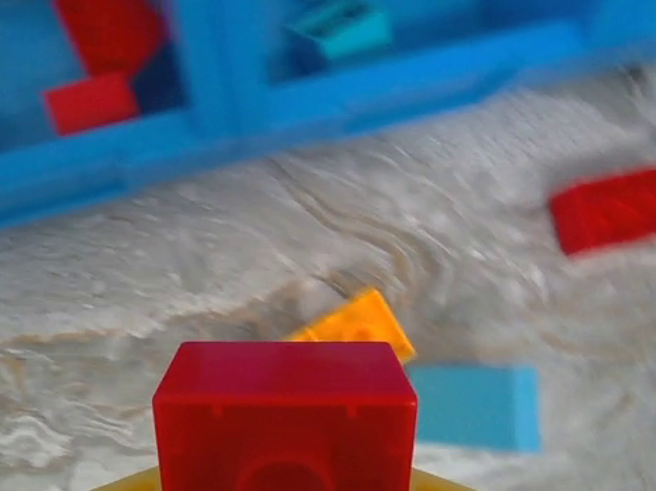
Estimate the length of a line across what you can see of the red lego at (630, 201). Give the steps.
True size ≈ 3.1 cm
Opposite edges: (623, 172), (640, 240)
Size in pixels = √((640 − 623)² + (240 − 172)²) = 70 px
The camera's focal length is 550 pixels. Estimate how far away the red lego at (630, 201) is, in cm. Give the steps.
Distance = focal length × true size / size in pixels = 550 × 3.1 / 70 = 24.4 cm
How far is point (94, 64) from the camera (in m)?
0.220
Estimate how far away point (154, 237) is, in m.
0.242
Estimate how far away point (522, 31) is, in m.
0.206
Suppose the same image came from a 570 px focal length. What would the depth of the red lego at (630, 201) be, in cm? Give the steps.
Distance = focal length × true size / size in pixels = 570 × 3.1 / 70 = 25.2 cm
